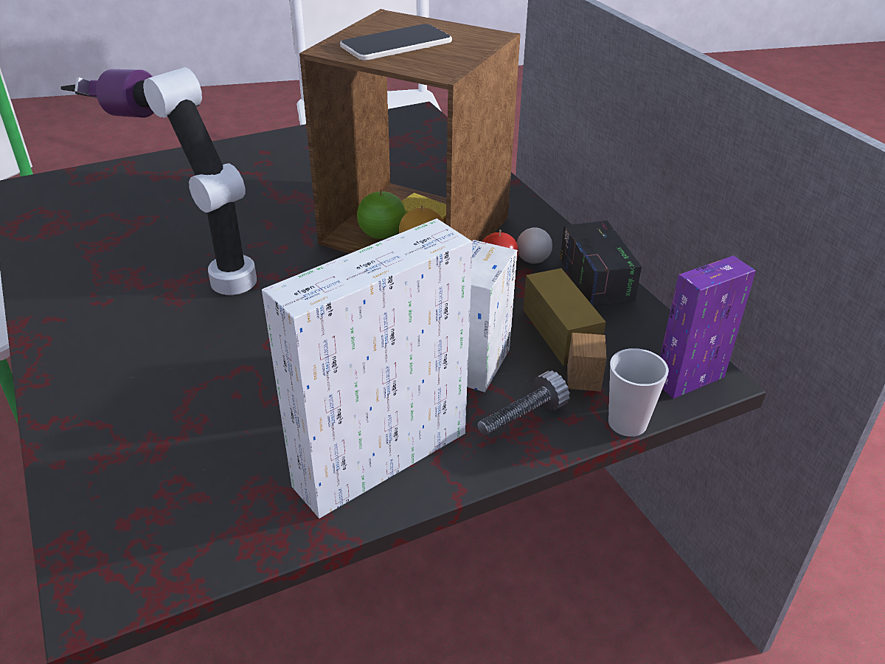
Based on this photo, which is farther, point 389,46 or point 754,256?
point 754,256

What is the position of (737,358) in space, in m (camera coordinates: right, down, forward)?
(0.529, 0.047, 1.492)

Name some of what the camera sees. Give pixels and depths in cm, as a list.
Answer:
- block (559, 310): 112.3 cm
- box (599, 263): 121.4 cm

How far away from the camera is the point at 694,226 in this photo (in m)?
1.502

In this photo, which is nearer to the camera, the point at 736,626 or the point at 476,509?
the point at 476,509

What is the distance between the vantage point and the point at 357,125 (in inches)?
53.19

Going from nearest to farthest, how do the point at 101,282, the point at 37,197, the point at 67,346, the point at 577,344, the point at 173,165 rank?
the point at 577,344
the point at 67,346
the point at 101,282
the point at 37,197
the point at 173,165

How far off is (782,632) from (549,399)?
1009 millimetres

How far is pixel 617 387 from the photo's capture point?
3.221 feet

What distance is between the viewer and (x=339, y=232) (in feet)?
4.524

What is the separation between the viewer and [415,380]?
907 millimetres

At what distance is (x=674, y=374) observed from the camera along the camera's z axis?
106.1 centimetres

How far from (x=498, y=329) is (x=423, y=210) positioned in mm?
318

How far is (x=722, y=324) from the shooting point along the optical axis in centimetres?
103.6

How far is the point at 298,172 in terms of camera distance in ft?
5.113

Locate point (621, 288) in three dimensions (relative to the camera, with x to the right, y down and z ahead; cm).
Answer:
(26.4, -6.4, 122.6)

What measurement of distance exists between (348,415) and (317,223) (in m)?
0.550

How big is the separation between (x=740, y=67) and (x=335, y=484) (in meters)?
3.916
